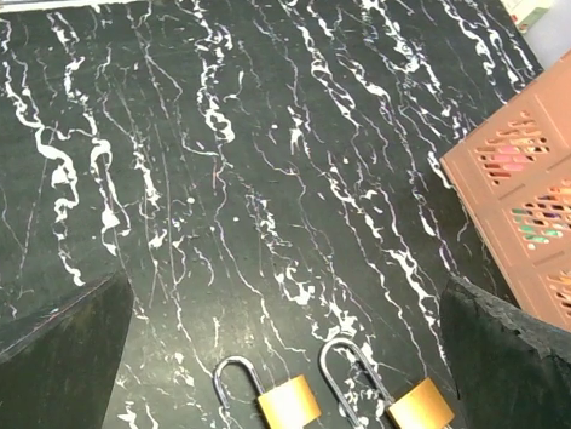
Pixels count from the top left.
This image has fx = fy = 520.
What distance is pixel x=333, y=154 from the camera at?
23.9 inches.

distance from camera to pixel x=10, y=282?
17.4 inches.

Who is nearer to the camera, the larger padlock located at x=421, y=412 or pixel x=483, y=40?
The larger padlock located at x=421, y=412.

